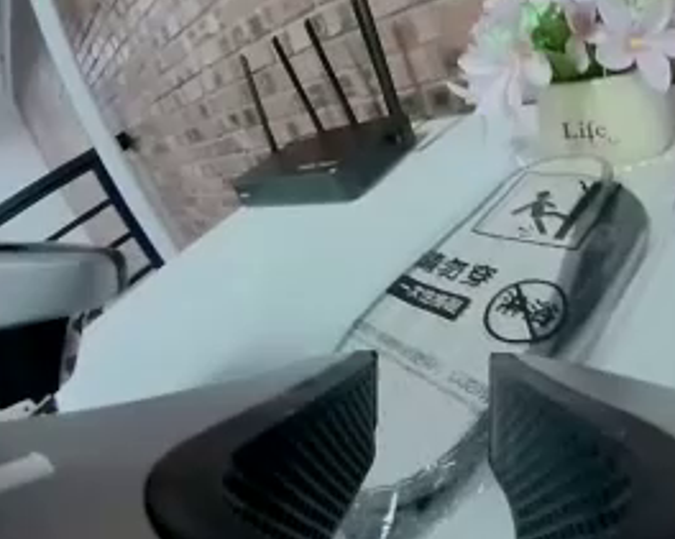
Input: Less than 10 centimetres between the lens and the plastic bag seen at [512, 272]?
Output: no
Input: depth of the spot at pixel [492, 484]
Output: about 15.2 centimetres
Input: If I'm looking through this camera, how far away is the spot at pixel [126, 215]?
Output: about 173.3 centimetres
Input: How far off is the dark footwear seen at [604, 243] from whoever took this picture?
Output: about 17.8 centimetres
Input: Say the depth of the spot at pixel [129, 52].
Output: about 119.6 centimetres
